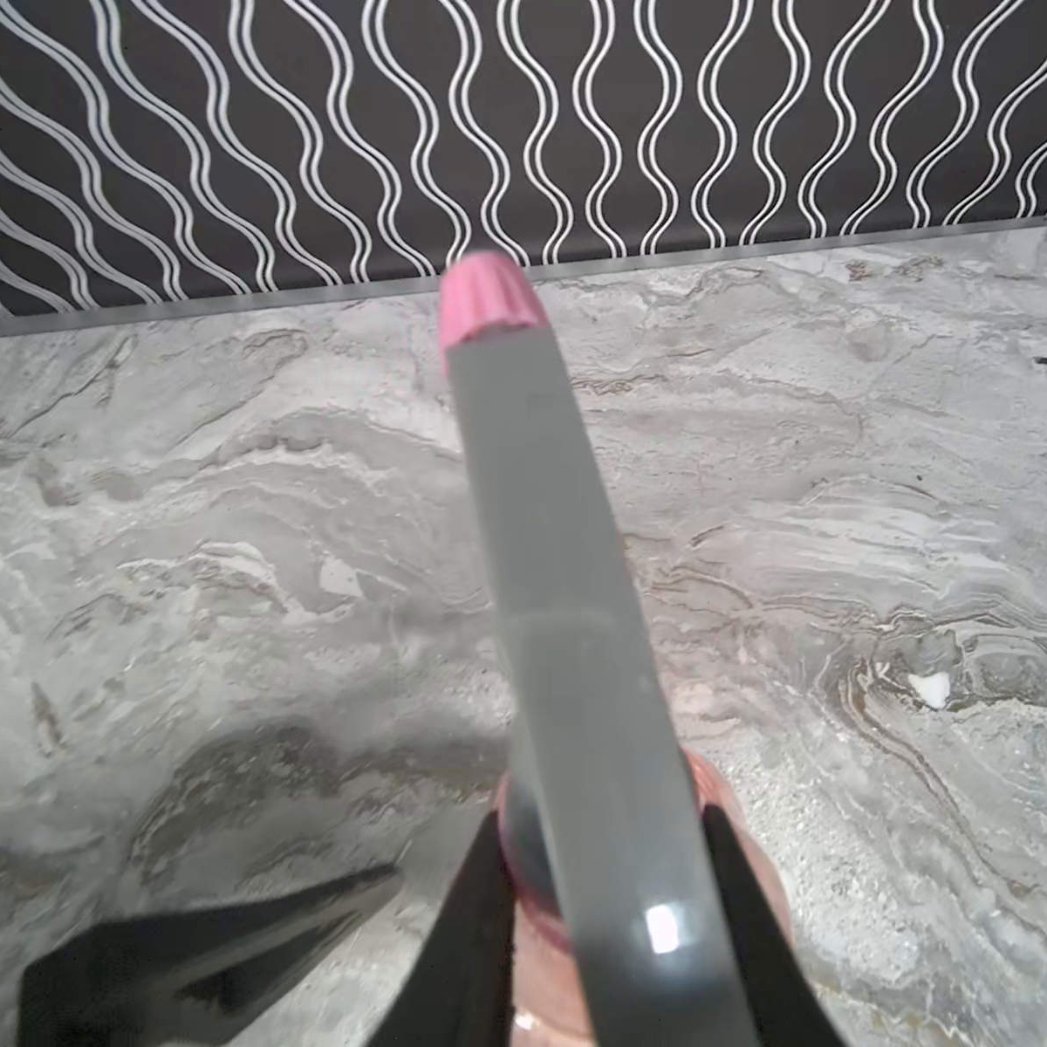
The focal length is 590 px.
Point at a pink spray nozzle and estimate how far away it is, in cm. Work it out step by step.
Pixel: (489, 299)
Opposite edges: (440, 308), (530, 285)
Size in pixels = sqrt((530 - 440)^2 + (308 - 285)^2) = 93 px
Physical size: about 1.4 cm
Depth = focal length * physical size / size in pixels = 590 * 1.4 / 93 = 8.9 cm
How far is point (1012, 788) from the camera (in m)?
0.300
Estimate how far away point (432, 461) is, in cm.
40.7
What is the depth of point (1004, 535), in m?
0.354
